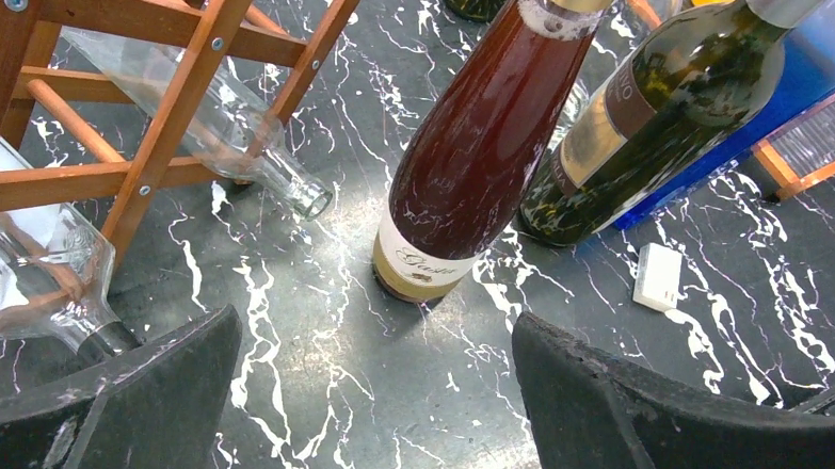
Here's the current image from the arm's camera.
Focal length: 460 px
[request] Sweeping your eyes across from the left edge, would the small white block at (656, 288) be seen after or before the midpoint?
[reply] after
[request] With two side-by-side cameras at this spot, which would have the smaller pixel offset between views: the dark green bottle at (694, 84) or the small white block at (656, 288)?
[reply] the small white block
[request] If the gripper and the glossy brown wine bottle at (480, 139) were listed in the camera's left-to-right order, would the glossy brown wine bottle at (480, 139) come first?
[reply] no
[request] Would the small white block at (656, 288) need a longer hook than the glossy brown wine bottle at (480, 139) to pull it in to the camera?
[reply] yes
[request] If the wrist turned the camera toward the dark green bottle at (694, 84), would it be turning right or left?
[reply] right
[request] If the small white block at (656, 288) started tipping sideways toward the glossy brown wine bottle at (480, 139), which side of the small white block at (656, 288), left or right as the camera sees it, would need a brace?
[reply] left
